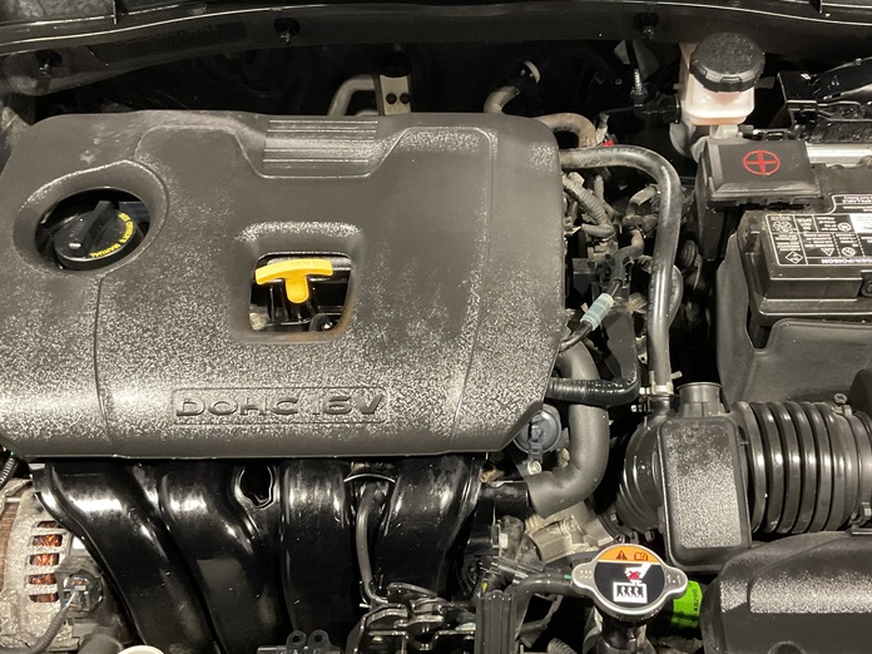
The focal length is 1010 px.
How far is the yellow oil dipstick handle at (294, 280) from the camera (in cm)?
76.2
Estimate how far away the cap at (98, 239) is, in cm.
80.5
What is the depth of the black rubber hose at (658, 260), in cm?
80.0
